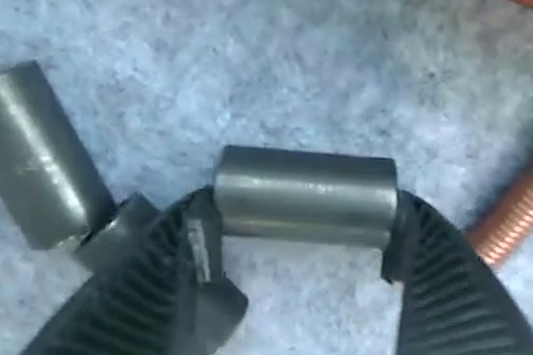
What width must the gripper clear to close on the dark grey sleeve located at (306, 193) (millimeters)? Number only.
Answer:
16
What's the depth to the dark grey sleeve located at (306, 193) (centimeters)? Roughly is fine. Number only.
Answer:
10
